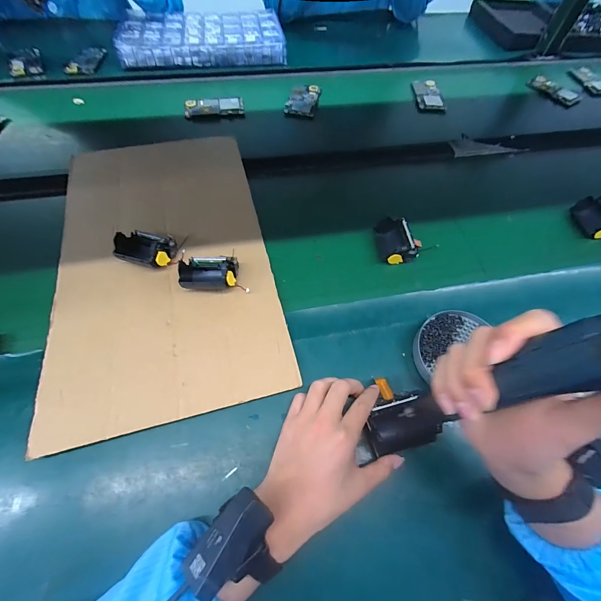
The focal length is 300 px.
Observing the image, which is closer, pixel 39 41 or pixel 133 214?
pixel 133 214

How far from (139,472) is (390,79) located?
0.928m

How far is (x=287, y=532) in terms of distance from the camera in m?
0.258

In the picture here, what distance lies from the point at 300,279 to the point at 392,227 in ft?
0.563

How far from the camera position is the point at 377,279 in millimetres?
477

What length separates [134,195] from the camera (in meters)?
0.516

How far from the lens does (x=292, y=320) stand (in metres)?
0.410

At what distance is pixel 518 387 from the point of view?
0.190m

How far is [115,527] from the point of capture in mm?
300

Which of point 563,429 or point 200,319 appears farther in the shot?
point 200,319

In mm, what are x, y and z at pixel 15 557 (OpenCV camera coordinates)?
(-278, 251, 290)

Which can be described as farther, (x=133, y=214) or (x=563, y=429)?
(x=133, y=214)

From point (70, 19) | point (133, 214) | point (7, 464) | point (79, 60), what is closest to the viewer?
point (7, 464)

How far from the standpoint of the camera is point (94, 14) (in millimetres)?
824

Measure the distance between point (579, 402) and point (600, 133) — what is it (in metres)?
0.844

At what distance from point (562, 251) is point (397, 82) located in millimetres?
548

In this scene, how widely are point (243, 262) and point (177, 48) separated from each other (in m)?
0.599

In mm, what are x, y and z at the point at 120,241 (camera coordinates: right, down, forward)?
(-253, -82, 429)

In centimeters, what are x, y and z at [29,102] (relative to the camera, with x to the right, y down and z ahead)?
(-54.4, -39.5, 61.9)

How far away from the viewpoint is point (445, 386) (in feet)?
0.742

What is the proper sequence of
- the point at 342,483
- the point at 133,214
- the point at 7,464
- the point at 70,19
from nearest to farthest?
1. the point at 342,483
2. the point at 7,464
3. the point at 133,214
4. the point at 70,19

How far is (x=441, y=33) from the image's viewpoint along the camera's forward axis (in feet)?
3.198
